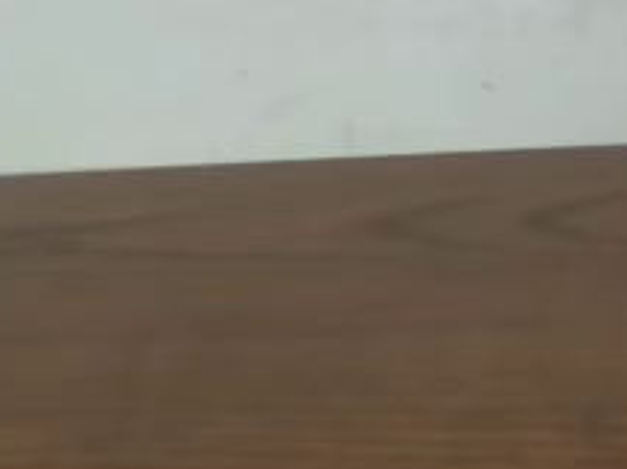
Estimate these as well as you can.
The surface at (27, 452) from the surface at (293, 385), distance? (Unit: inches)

4.3 inches

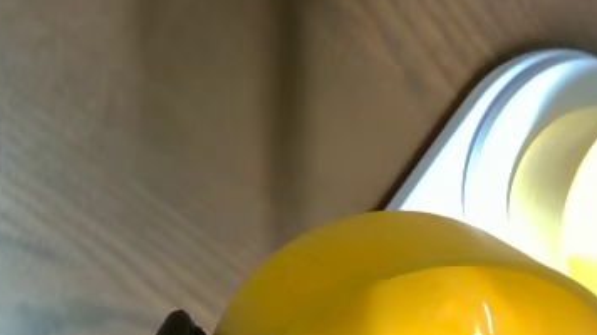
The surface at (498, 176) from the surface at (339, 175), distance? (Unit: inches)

3.4 inches

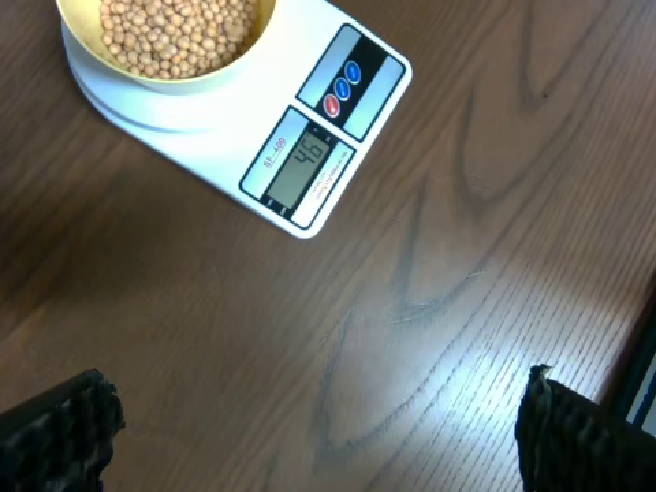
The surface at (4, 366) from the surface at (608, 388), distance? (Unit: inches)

16.8 inches

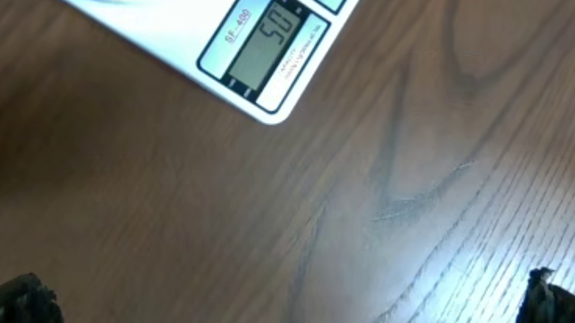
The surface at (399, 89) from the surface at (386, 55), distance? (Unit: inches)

0.9 inches

